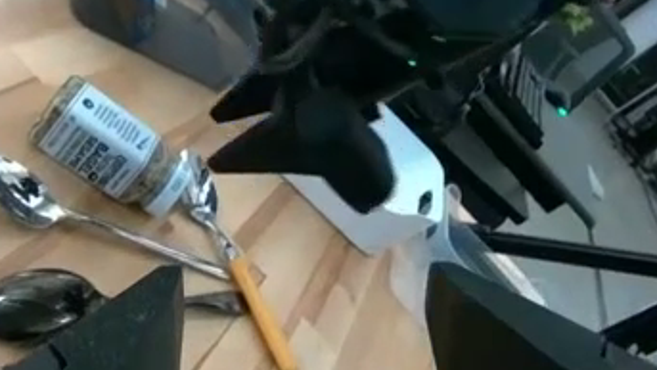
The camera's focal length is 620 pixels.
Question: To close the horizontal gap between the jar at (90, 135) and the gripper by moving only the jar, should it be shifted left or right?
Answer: Right.

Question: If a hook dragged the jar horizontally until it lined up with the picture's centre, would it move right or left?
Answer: Right.

